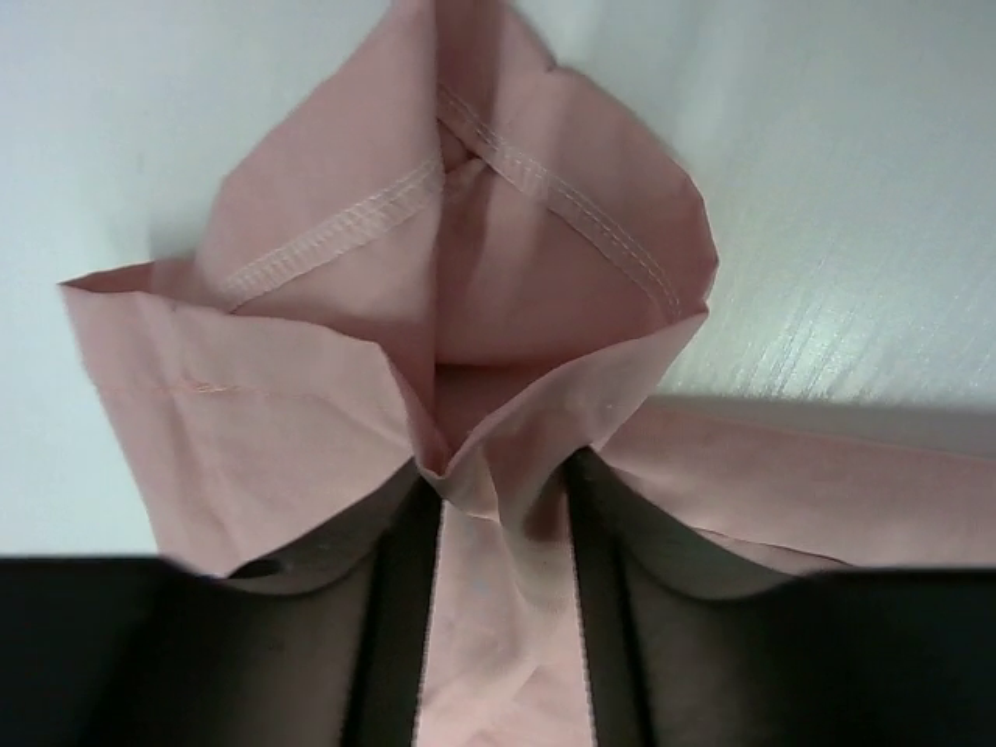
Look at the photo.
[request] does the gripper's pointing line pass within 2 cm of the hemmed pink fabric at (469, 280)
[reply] nope
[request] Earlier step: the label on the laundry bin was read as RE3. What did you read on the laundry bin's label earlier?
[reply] The laundry bin's label read RE3.
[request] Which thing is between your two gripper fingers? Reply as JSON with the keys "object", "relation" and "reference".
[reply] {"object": "pink fabric", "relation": "between", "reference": "gripper fingers"}
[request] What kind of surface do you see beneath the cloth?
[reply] It is a smooth, pale, slightly shiny surface.
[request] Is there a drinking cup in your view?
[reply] No, there's no cup.
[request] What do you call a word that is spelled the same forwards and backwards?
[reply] A palindrome
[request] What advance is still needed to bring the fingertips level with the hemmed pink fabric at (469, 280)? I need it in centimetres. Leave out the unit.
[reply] 2.8
